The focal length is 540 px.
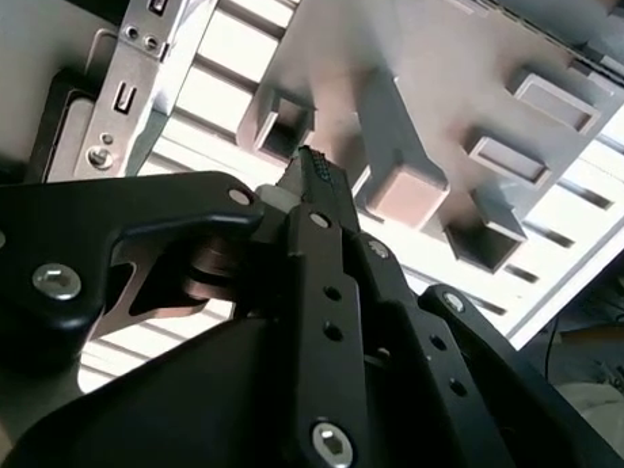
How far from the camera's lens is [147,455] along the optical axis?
0.204 feet

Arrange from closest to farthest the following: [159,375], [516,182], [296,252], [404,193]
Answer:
1. [159,375]
2. [296,252]
3. [404,193]
4. [516,182]

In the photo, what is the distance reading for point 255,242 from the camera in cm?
11.5

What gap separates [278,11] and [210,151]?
107 mm

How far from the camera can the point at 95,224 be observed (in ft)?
0.289

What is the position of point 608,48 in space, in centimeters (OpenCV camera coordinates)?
(18.4, -11.6, 34.0)

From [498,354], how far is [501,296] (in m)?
0.367

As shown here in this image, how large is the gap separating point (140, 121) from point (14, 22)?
0.182 ft

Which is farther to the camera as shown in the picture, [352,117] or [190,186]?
[352,117]

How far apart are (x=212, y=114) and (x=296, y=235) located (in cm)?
27.1

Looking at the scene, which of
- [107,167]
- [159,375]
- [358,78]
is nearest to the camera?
[159,375]

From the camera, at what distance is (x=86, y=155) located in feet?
0.634

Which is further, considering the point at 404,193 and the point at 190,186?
the point at 404,193

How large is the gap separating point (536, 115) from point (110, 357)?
1.317ft

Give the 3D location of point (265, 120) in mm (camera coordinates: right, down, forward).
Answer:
(-29, -70, 325)

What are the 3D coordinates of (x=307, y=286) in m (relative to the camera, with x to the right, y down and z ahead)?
(-0.001, 0.009, 0.096)

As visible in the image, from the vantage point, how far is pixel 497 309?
0.467 m

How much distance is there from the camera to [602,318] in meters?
1.536

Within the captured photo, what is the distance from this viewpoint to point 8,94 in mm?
193

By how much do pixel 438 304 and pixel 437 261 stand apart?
32.3cm

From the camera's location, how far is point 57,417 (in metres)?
0.062

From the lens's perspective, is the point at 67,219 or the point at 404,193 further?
the point at 404,193

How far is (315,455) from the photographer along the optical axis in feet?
0.211
